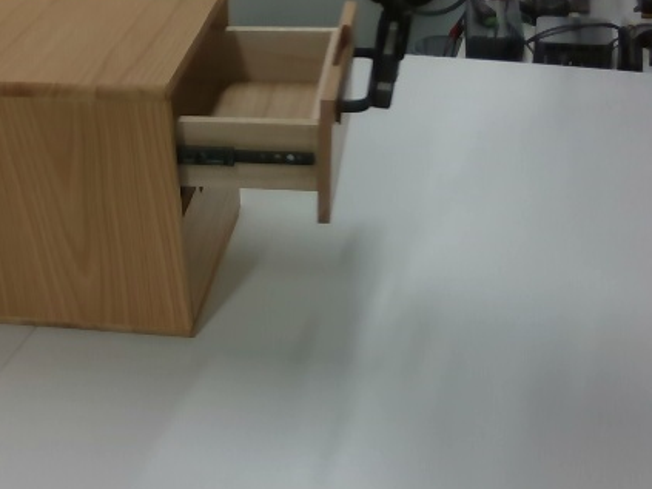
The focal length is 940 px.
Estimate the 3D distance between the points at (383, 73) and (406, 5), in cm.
8.2
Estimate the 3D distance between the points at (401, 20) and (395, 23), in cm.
0.7
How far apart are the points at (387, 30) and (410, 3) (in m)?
0.035
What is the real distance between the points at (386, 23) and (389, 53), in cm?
3.2
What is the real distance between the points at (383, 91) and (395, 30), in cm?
8.8
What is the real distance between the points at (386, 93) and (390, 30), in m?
0.089
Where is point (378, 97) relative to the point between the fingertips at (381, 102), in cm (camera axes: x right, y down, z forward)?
-0.7, -0.2, -1.8
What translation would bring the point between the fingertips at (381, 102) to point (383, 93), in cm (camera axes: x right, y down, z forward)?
-0.2, -0.6, -2.3
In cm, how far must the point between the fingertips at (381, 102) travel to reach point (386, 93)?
2.4
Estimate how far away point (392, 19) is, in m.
1.003
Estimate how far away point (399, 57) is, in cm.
104.8
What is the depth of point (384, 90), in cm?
107.7
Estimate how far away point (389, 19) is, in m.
1.004
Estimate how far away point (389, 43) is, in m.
1.003
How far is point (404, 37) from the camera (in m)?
1.031
